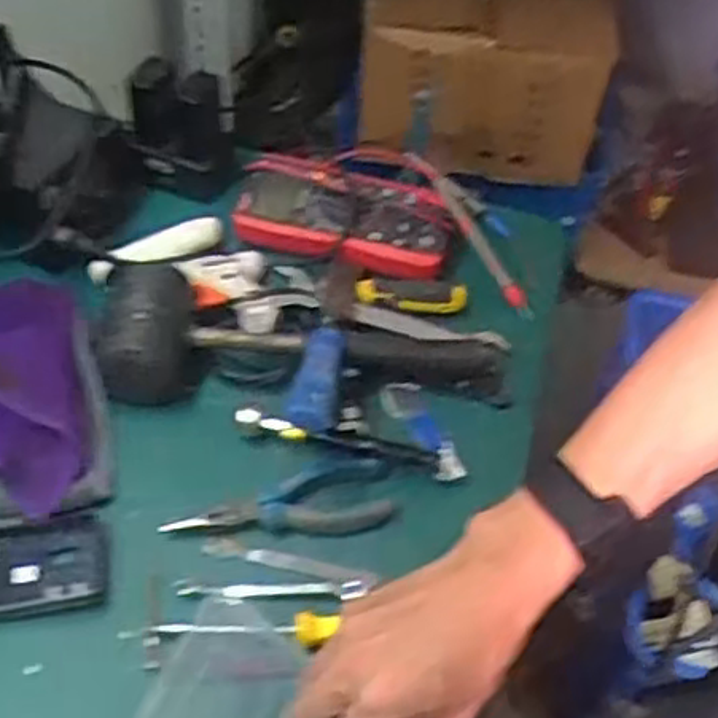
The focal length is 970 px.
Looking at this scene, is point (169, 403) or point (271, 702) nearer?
point (271, 702)

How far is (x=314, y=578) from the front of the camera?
0.664 m

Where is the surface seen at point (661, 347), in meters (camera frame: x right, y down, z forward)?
(0.156, -0.006, 0.503)

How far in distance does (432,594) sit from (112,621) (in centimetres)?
23.7

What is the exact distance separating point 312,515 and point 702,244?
1.342 m

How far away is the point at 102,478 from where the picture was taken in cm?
68.1

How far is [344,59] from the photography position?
4.976 feet

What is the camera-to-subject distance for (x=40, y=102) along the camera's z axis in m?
0.759

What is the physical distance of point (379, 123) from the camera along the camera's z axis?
137.0cm

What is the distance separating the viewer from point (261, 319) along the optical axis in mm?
746

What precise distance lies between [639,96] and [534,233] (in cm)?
101.6

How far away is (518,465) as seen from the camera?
73.8 centimetres

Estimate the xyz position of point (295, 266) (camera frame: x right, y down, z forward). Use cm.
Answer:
(-5.3, -7.7, 80.5)

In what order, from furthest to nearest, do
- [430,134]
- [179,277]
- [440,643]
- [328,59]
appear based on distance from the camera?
[328,59] > [430,134] > [179,277] > [440,643]

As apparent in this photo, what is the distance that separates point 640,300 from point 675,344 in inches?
38.57

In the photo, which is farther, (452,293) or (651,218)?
(651,218)

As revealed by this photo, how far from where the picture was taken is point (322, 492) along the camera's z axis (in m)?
0.706

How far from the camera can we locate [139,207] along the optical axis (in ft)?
2.654

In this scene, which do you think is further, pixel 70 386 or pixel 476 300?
pixel 476 300

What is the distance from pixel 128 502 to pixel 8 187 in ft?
0.845

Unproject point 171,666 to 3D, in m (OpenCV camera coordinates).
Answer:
(-0.118, 0.193, 0.607)

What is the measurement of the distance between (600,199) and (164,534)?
4.355ft

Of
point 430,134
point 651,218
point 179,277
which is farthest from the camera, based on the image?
point 651,218
